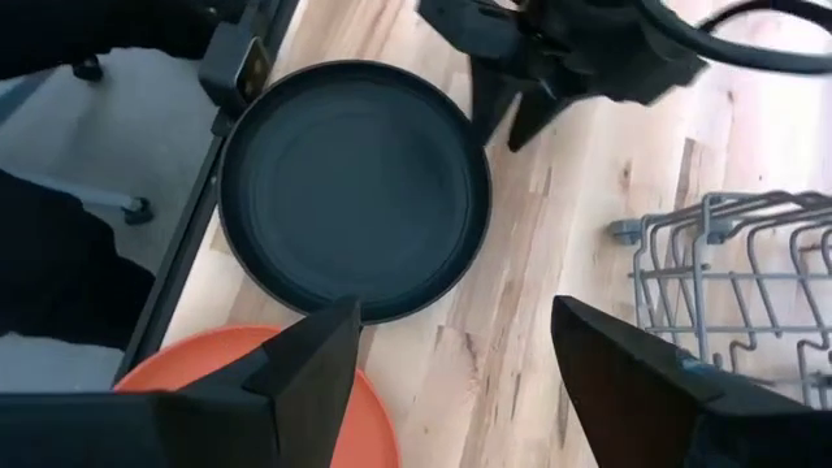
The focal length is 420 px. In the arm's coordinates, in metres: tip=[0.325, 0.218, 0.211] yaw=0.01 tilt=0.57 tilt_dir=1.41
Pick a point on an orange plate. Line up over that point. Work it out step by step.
Orange plate: at (203, 352)
Spot straight below the gripper: (403, 316)
Gap right in the image ≈ -0.133 m
Gap up in the image ≈ -0.025 m
Image right, in the arm's axes = (cos(yaw), sin(yaw)) = (cos(0.01), sin(0.01)) = (1.000, 0.010)
Image up, in the arm's axes = (-sin(yaw), cos(yaw)) = (-0.010, 1.000)
Move = gap right · image right + gap up · image up = -0.133 · (1.000, 0.010) + (-0.025) · (-0.010, 1.000) = (-0.133, -0.026) m
New position = tip + move = (0.325, 0.218) + (-0.133, -0.026) = (0.192, 0.192) m
Distance to move = √((-0.133)² + (-0.026)²) = 0.136 m
Lined up already (within 0.02 m)? 0.136 ≥ 0.02, so no
